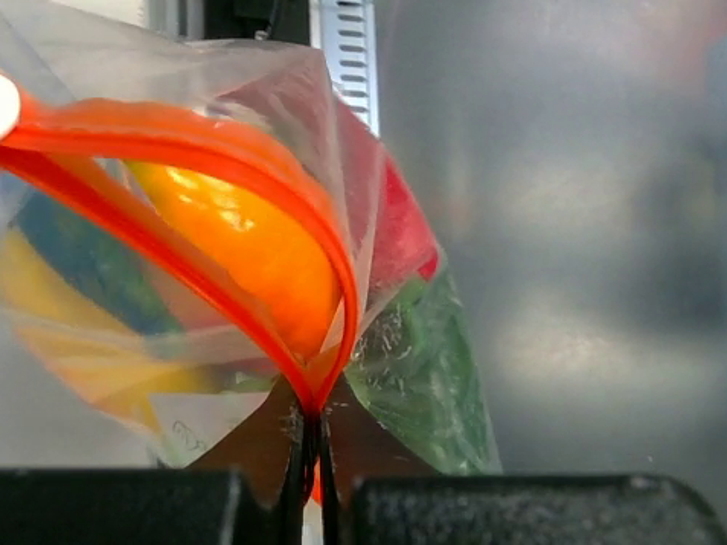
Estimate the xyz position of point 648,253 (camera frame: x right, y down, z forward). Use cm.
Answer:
(22.7, -1.5, 49.4)

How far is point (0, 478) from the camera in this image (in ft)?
0.108

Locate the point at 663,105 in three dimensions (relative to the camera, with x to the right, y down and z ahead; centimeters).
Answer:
(24.9, -13.8, 51.8)

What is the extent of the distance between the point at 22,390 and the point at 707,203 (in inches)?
21.19

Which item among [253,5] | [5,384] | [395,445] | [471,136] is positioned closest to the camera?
[395,445]

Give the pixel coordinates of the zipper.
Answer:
(163, 124)

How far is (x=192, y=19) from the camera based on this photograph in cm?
38.0

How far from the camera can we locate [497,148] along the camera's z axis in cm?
45.5

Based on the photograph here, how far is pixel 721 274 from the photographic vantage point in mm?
519

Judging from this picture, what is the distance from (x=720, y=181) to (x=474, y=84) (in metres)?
0.241

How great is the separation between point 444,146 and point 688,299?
24.4 centimetres

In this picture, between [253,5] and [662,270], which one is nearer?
[253,5]

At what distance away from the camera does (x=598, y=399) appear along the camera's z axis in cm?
45.9

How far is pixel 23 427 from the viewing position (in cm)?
32.1

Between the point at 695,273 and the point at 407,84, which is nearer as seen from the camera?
the point at 407,84

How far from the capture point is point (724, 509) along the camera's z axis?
49.0 centimetres

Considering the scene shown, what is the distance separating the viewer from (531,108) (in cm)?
47.0

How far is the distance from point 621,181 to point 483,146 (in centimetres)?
12.5
